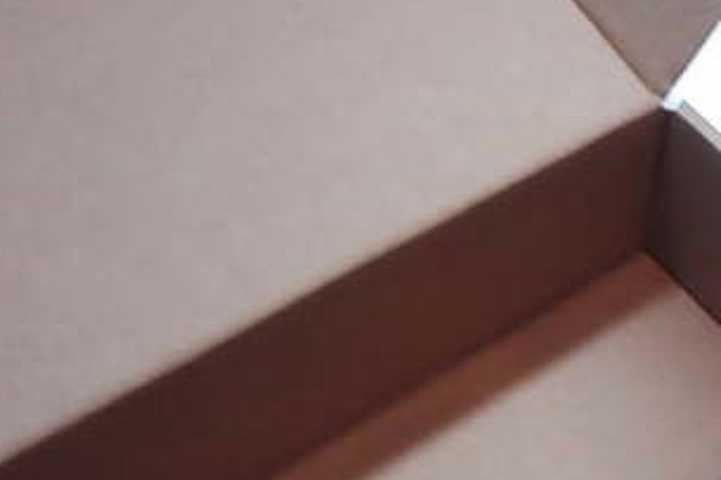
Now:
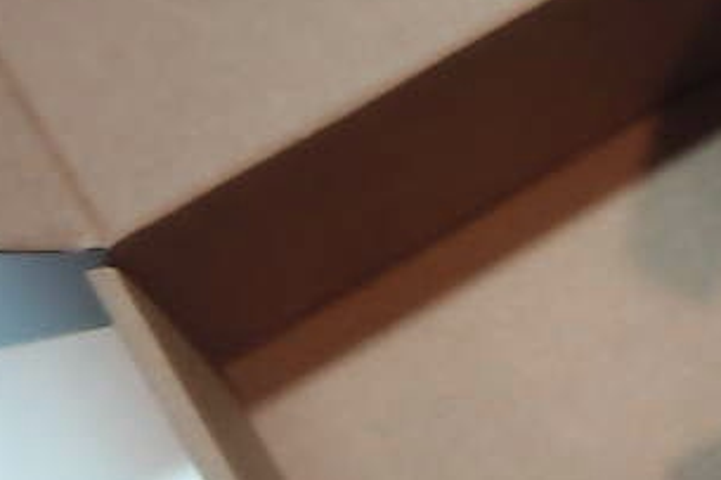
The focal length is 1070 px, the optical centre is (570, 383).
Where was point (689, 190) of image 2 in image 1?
[538, 412]
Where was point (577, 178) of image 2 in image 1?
[428, 401]
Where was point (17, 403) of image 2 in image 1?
out of view
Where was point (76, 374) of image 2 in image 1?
out of view
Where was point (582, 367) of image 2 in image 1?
out of view
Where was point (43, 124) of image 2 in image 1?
out of view
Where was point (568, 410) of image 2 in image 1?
out of view
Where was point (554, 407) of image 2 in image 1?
out of view
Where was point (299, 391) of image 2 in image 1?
out of view
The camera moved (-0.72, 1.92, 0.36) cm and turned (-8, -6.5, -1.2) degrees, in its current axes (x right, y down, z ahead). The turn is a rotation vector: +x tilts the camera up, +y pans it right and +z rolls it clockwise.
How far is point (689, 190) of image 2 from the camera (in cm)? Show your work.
Same point in image 1: (538, 412)
Lens distortion: small
Without the rotation = (538, 412) rotated by (8, 6.5, 1.2) degrees = (661, 262)
Shift in y = 262 - 190 = 72 px
Pixels from centre = 262 - 383 = -121 px
Depth = (focal length · move down - pixels from centre · move ahead) / shift = (1070 · 1.92 - (-121) · 0.36) / 72 = (2054.4 - (-43.56)) / 72 = 2097.96 / 72 = 29.1 cm
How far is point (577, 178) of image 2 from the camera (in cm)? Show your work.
Same point in image 1: (428, 401)
Lens distortion: small
Without the rotation = (428, 401) rotated by (8, 6.5, 1.2) degrees = (551, 250)
Shift in y = 250 - 178 = 72 px
Pixels from centre = 250 - 383 = -133 px
Depth = (focal length · move down - pixels from centre · move ahead) / shift = (1070 · 1.92 - (-133) · 0.36) / 72 = (2054.4 - (-47.88)) / 72 = 2102.28 / 72 = 29.2 cm
